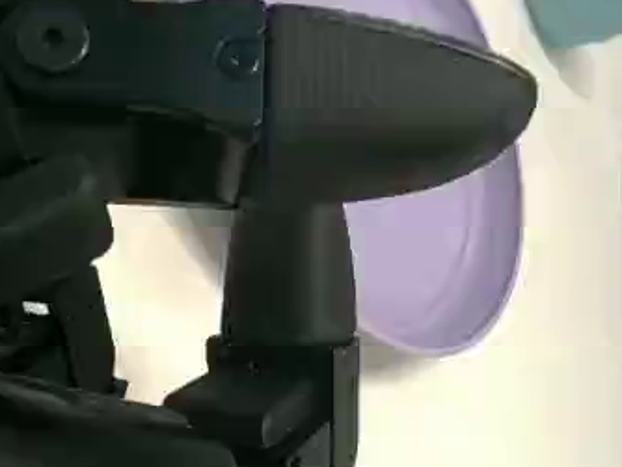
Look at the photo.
distance the spot at pixel (457,2) to the spot at pixel (203,322) (cm):
22.0
distance the spot at pixel (371,354) to the spot at pixel (285,307) (cm):
15.7
distance the spot at pixel (237,108) to the spot at pixel (228,69) (cm):
0.4
lens-to-spot at pixel (457,2) distance (cm):
35.8
the spot at pixel (228,69) observed depth (cm):
7.4
the spot at pixel (371,354) depth from viewpoint (cm):
27.5
depth at the spot at pixel (237,108) (cm):
7.3
